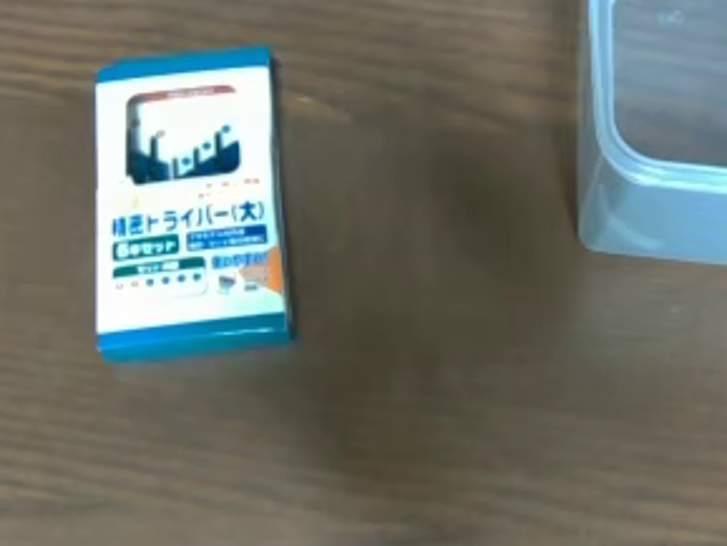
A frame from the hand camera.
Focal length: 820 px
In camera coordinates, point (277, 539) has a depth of 0.320 m.
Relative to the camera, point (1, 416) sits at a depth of 0.345 m.
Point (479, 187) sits 0.371 m from the camera.
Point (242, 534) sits 0.322 m from the camera.
